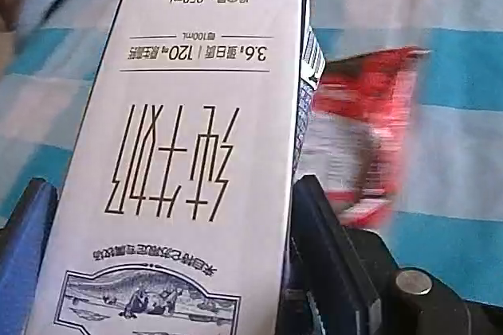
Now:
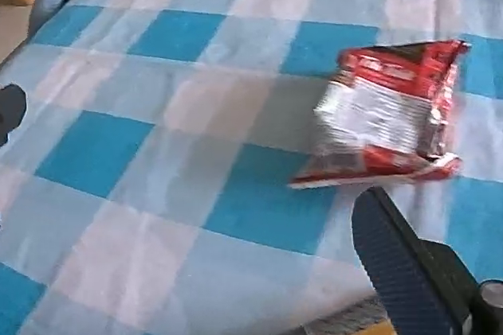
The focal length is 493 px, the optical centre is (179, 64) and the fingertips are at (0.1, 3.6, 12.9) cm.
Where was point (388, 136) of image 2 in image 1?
[323, 170]
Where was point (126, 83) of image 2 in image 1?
[79, 112]
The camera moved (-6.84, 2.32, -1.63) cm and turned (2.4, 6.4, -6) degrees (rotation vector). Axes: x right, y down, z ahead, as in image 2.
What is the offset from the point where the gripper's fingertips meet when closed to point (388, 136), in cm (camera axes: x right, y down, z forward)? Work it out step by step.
Match in image 1: (323, 170)
Lens distortion: too large to triangulate
Estimated depth ≈ 21.7 cm
Right of the camera ≈ 9.9 cm
Down from the camera ≈ 3.4 cm
Offset = (right, down, depth) - fingertips = (9.9, 3.4, 21.7) - (0.1, 3.6, 12.9) = (9.8, -0.2, 8.8) cm
Would closing now pinch that exact spot? no
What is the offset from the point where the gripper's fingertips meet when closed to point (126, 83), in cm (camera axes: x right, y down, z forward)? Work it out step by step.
Match in image 1: (79, 112)
Lens distortion: small
Without the rotation = (79, 112) rotated by (-2.4, -6.4, 6) degrees = (14, 121)
Shift in x = 14 - 126 = -112 px
Pixels from centre = 14 - 179 = -165 px
Depth = (focal length × move right - pixels from centre × move ahead) / shift = (493 × (-6.84) - (-165) × (-1.63)) / (-112) = (-3372.12 - 268.95) / (-112) = -3641.07 / (-112) = 32.5 cm
Right of the camera = (x - centre x) × depth / focal length = (126 - 179) × 32.5 / 493 = -3.5 cm
Down from the camera = (y - centre y) × depth / focal length = (83 - 64) × 32.5 / 493 = 1.3 cm
Offset = (right, down, depth) - fingertips = (-3.5, 1.3, 32.5) - (0.1, 3.6, 12.9) = (-3.6, -2.3, 19.6) cm
Would closing now pinch that exact spot? no
